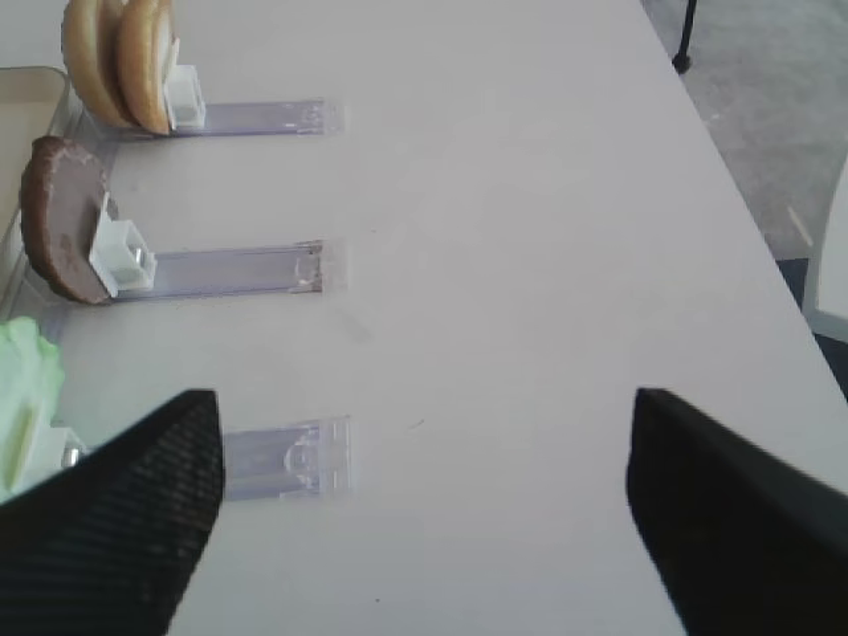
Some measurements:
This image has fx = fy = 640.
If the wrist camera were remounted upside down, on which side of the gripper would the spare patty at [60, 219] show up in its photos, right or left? Right
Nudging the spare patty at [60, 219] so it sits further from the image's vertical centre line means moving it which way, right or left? Left
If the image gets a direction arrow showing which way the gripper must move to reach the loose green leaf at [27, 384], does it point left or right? Left
